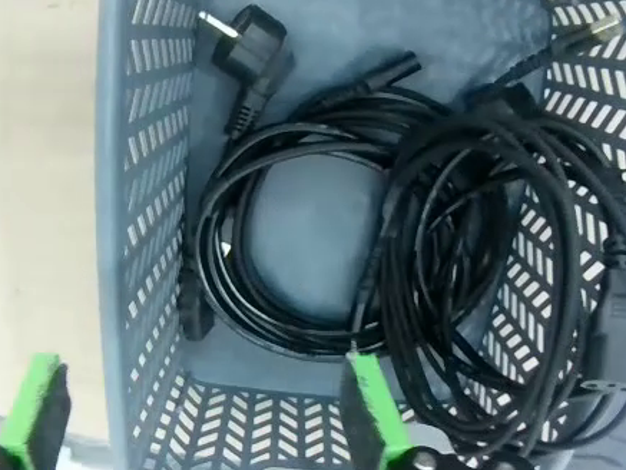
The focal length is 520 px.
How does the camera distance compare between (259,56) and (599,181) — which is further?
(259,56)

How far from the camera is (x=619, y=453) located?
1.600 metres

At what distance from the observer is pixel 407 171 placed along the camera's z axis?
258mm

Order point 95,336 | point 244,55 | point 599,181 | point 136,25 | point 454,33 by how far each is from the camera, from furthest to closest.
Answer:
point 95,336
point 454,33
point 244,55
point 599,181
point 136,25

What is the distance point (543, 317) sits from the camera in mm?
268

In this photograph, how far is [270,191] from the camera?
30.0 cm

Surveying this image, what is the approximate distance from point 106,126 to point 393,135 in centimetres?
16.2

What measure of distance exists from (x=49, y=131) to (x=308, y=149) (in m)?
0.157

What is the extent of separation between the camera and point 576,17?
23.9 centimetres

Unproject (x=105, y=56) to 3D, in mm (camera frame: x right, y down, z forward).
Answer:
(-67, -58, 153)

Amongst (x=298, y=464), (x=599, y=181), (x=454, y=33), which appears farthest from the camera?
(x=298, y=464)

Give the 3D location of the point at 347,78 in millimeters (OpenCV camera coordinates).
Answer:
(20, -86, 277)

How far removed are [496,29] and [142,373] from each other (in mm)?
263

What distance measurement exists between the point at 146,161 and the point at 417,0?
169 millimetres

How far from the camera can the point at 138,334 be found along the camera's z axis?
0.732ft

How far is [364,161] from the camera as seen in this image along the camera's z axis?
0.282 meters

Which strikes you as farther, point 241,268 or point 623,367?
point 241,268

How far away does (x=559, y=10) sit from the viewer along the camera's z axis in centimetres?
25.4

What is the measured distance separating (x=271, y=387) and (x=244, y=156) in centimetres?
16.5

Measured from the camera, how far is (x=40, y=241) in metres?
0.307

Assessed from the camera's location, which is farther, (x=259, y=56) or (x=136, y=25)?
(x=259, y=56)

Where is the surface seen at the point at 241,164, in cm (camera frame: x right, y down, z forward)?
(-3.8, -3.8, 27.3)

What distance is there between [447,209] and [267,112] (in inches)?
4.50
